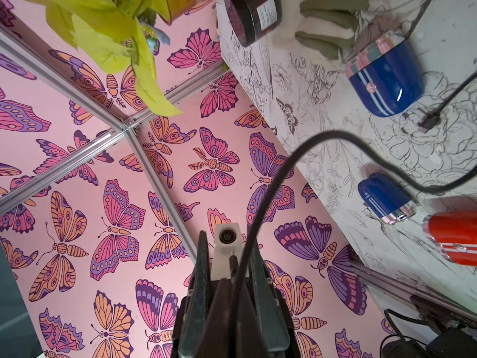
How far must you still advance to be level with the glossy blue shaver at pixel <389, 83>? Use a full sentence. Along where the gripper points, the separation between its tips and the glossy blue shaver at pixel <389, 83> is 0.14 m.
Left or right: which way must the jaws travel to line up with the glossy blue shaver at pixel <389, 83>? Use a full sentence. For alignment with the glossy blue shaver at pixel <389, 83>, the direction of travel is right.
